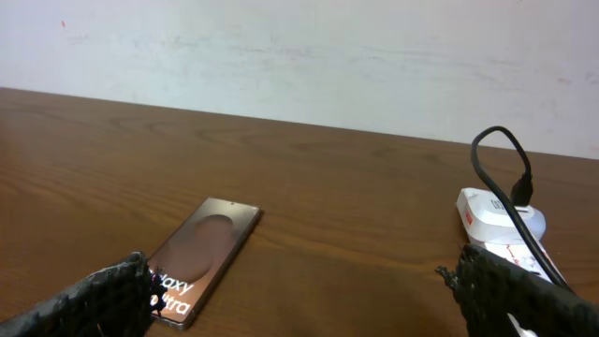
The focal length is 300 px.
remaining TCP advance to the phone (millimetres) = 165
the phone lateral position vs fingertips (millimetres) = left 108
